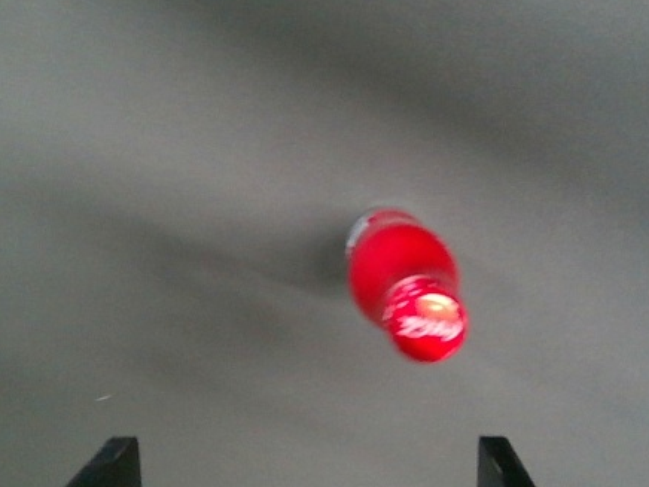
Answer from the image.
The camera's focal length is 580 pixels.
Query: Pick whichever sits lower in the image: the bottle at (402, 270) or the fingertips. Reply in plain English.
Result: The fingertips are lower in the image.
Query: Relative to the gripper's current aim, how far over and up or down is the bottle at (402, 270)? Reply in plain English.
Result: The offset is 1.4 inches to the right and 1.4 inches up.
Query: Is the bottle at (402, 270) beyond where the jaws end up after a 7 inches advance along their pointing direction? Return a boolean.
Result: False
